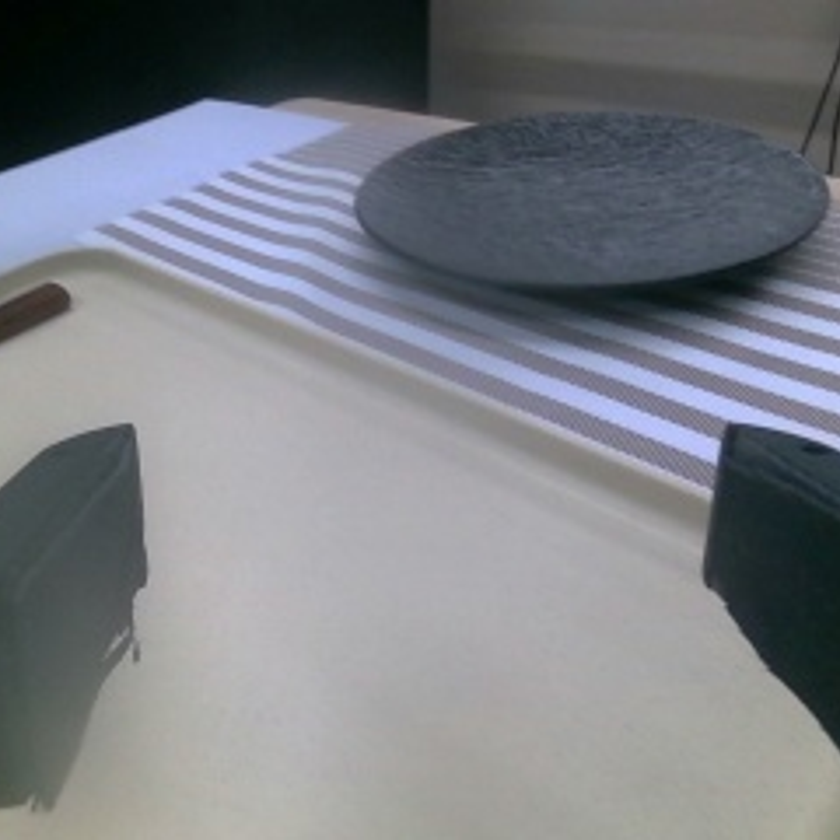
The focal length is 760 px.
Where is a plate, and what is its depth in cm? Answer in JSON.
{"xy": [551, 201], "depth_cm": 37.1}
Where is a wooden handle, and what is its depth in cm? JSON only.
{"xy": [5, 323], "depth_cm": 32.8}
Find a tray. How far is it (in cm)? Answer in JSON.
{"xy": [453, 663], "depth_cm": 17.9}
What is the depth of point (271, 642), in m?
0.189
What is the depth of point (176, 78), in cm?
96.0
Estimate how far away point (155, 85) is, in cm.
93.9
